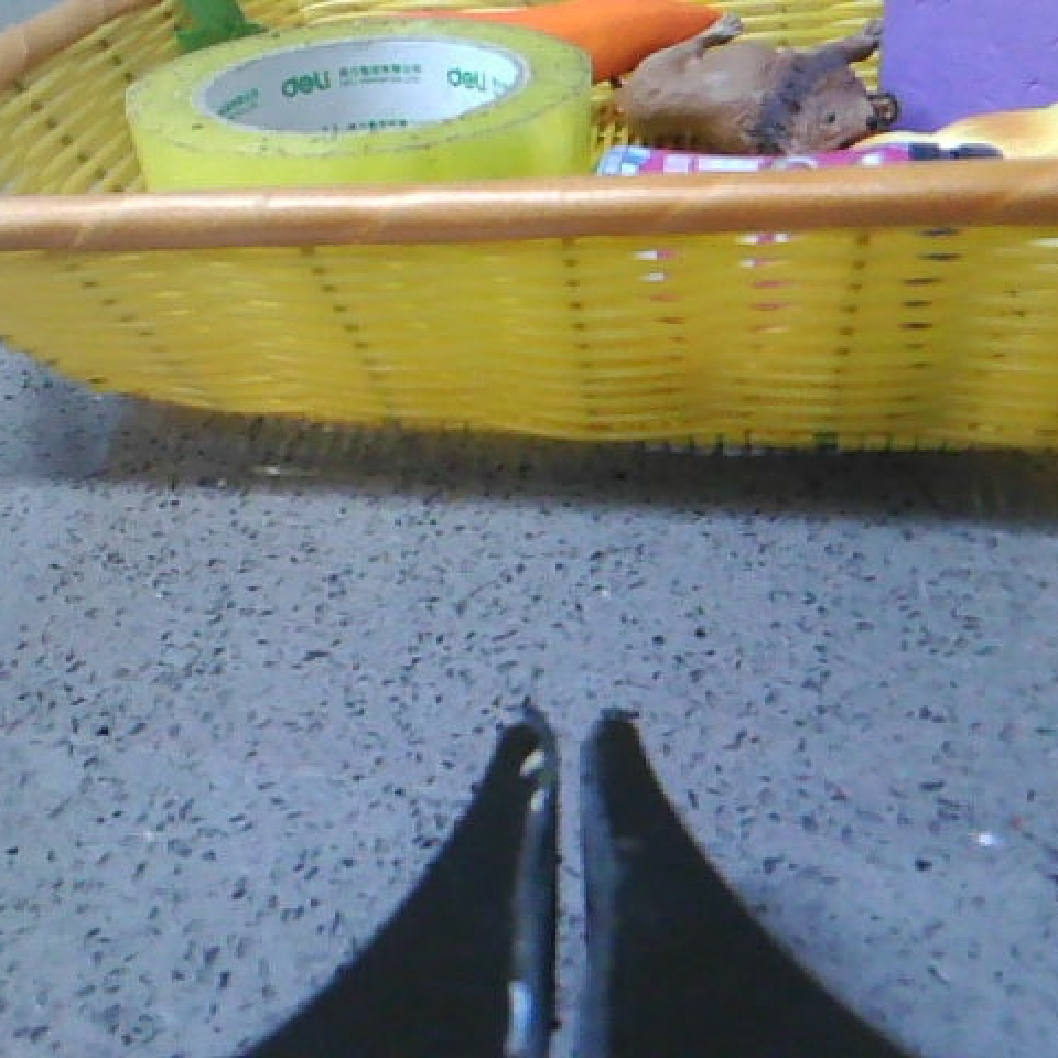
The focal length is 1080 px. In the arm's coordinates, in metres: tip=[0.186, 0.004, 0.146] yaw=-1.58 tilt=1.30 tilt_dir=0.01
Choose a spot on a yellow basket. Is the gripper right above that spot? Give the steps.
Yellow basket: at (977, 303)
Going straight down, the gripper lands at: (586, 1003)
Error right in the image ≈ 0.070 m
Error up in the image ≈ 0.081 m
Image right, in the arm's axes = (cos(yaw), sin(yaw)) = (cos(-1.58), sin(-1.58)) = (-0.009, -1.000)
Image up, in the arm's axes = (-sin(yaw), cos(yaw)) = (1.000, -0.009)
Move = error right × image right + error up × image up = 0.070 × (-0.009, -1.000) + 0.081 × (1.000, -0.009) = (0.080, -0.071) m
Goal = tip + move = (0.186, 0.004) + (0.080, -0.071) = (0.266, -0.067) m
Distance to move = √(0.080² + (-0.071)²) = 0.107 m
Lined up (within 0.02 m)? 0.107 ≥ 0.02, so no
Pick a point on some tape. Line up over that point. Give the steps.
Tape: at (375, 100)
Going straight down, the gripper lands at: (586, 1003)
Error right in the image ≈ -0.044 m
Error up in the image ≈ 0.242 m
Image right, in the arm's axes = (cos(yaw), sin(yaw)) = (cos(-1.58), sin(-1.58)) = (-0.009, -1.000)
Image up, in the arm's axes = (-sin(yaw), cos(yaw)) = (1.000, -0.009)
Move = error right × image right + error up × image up = -0.044 × (-0.009, -1.000) + 0.242 × (1.000, -0.009) = (0.242, 0.042) m
Goal = tip + move = (0.186, 0.004) + (0.242, 0.042) = (0.428, 0.046) m
Distance to move = √(0.242² + 0.042²) = 0.246 m
Lined up already (within 0.02 m)? 0.246 ≥ 0.02, so no
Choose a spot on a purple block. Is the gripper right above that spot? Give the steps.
Purple block: at (957, 56)
Going straight down, the gripper lands at: (586, 1003)
Error right in the image ≈ 0.121 m
Error up in the image ≈ 0.244 m
Image right, in the arm's axes = (cos(yaw), sin(yaw)) = (cos(-1.58), sin(-1.58)) = (-0.009, -1.000)
Image up, in the arm's axes = (-sin(yaw), cos(yaw)) = (1.000, -0.009)
Move = error right × image right + error up × image up = 0.121 × (-0.009, -1.000) + 0.244 × (1.000, -0.009) = (0.243, -0.123) m
Goal = tip + move = (0.186, 0.004) + (0.243, -0.123) = (0.429, -0.119) m
Distance to move = √(0.243² + (-0.123)²) = 0.272 m
Lined up (within 0.02 m)? 0.272 ≥ 0.02, so no
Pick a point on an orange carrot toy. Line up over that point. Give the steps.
Orange carrot toy: at (620, 31)
Going straight down, the gripper lands at: (586, 1003)
Error right in the image ≈ 0.030 m
Error up in the image ≈ 0.304 m
Image right, in the arm's axes = (cos(yaw), sin(yaw)) = (cos(-1.58), sin(-1.58)) = (-0.009, -1.000)
Image up, in the arm's axes = (-sin(yaw), cos(yaw)) = (1.000, -0.009)
Move = error right × image right + error up × image up = 0.030 × (-0.009, -1.000) + 0.304 × (1.000, -0.009) = (0.304, -0.033) m
Goal = tip + move = (0.186, 0.004) + (0.304, -0.033) = (0.490, -0.029) m
Distance to move = √(0.304² + (-0.033)²) = 0.306 m
Lined up already (within 0.02 m)? 0.306 ≥ 0.02, so no
